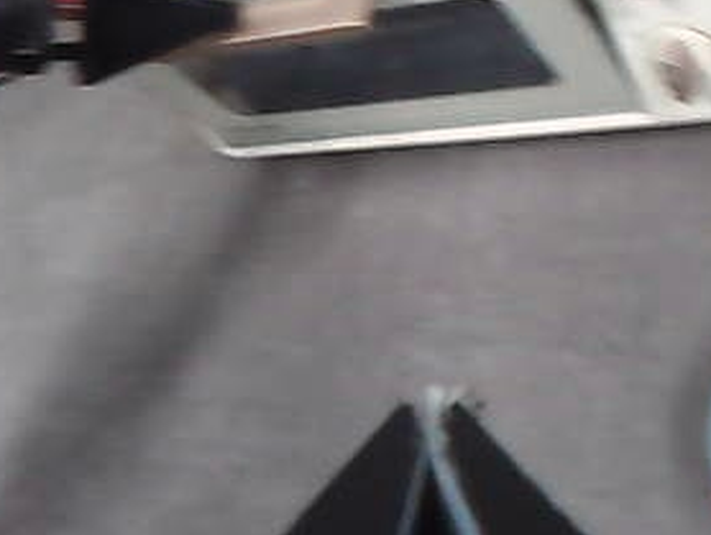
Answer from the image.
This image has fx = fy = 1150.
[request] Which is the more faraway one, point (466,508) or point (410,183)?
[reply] Point (410,183).
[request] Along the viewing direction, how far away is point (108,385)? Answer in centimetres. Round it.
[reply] 74 centimetres.
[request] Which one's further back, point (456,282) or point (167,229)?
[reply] Point (167,229).
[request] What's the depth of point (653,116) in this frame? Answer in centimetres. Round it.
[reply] 60 centimetres.
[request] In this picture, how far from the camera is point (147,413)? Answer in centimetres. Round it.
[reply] 71 centimetres.
